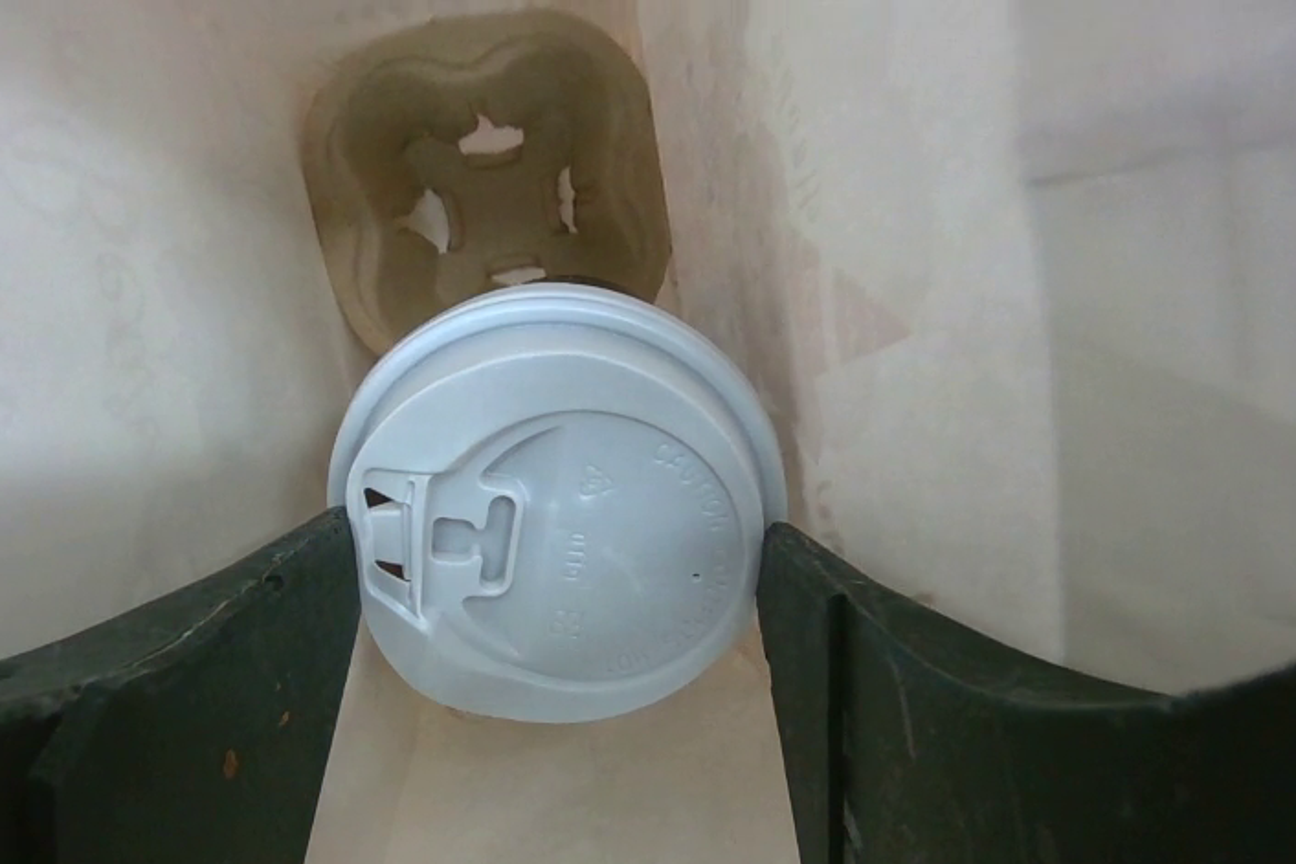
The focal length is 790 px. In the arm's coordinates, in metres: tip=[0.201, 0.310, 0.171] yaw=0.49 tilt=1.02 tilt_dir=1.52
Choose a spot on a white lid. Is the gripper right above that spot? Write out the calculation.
White lid: pixel (557, 485)
Spot straight below the gripper: (559, 530)
Error right in the picture ≈ -0.008 m
Error up in the picture ≈ 0.010 m
Picture right, in the arm's axes = (cos(yaw), sin(yaw)) = (cos(0.49), sin(0.49)) = (0.882, 0.471)
Picture up, in the arm's axes = (-sin(yaw), cos(yaw)) = (-0.471, 0.882)
Move = error right × picture right + error up × picture up = -0.008 × (0.882, 0.471) + 0.010 × (-0.471, 0.882) = (-0.012, 0.005) m
Target = tip + move = (0.201, 0.310) + (-0.012, 0.005) = (0.189, 0.315) m
Length of the move = √((-0.012)² + 0.005²) = 0.013 m
Lined up (within 0.02 m)? 0.013 < 0.02, so yes
